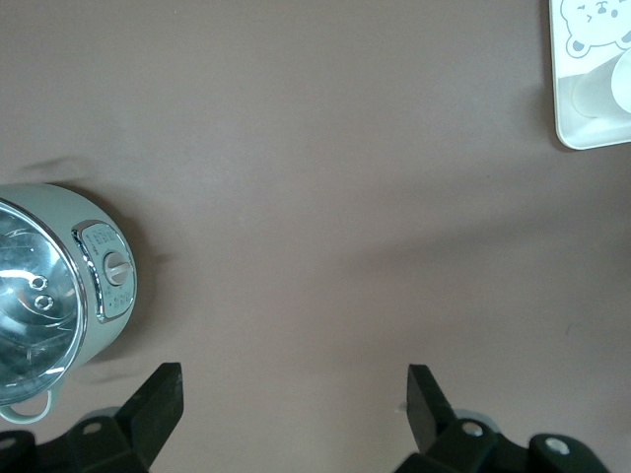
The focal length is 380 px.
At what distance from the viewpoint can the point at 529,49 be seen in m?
0.49

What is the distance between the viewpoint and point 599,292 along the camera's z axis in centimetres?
54.6

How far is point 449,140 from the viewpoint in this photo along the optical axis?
0.51 metres

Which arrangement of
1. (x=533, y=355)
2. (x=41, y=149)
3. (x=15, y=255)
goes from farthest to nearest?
(x=533, y=355) → (x=41, y=149) → (x=15, y=255)

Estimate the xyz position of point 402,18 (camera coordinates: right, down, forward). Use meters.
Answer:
(0.108, -0.285, 0.485)

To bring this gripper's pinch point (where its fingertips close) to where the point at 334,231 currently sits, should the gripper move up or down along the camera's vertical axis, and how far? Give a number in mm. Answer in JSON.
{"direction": "up", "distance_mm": 76}

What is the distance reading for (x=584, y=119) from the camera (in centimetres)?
50.2

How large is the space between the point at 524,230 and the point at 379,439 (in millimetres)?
379

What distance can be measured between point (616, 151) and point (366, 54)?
36.3 cm

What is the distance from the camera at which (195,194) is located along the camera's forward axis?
52.1cm

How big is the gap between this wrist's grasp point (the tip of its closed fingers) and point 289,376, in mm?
426

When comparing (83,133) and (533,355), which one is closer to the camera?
(83,133)

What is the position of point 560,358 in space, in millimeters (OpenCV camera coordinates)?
(359, 174, 562)

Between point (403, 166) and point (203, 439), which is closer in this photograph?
point (403, 166)

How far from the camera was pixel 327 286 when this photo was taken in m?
0.54

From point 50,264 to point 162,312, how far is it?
152mm

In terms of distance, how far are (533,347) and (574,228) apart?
0.18m

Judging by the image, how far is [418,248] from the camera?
0.53m

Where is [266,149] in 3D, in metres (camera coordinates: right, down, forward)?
(-0.070, -0.123, 0.512)

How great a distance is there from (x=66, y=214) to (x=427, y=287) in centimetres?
46.6

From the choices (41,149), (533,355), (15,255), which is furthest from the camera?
(533,355)

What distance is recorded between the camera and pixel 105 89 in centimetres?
49.8

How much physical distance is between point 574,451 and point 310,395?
0.52 m

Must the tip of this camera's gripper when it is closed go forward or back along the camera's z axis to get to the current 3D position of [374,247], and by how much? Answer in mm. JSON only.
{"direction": "forward", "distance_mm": 370}

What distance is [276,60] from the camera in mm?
493

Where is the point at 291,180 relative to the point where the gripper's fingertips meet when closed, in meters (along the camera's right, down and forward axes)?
(-0.027, -0.143, 0.354)

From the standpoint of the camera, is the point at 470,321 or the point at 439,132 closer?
the point at 439,132
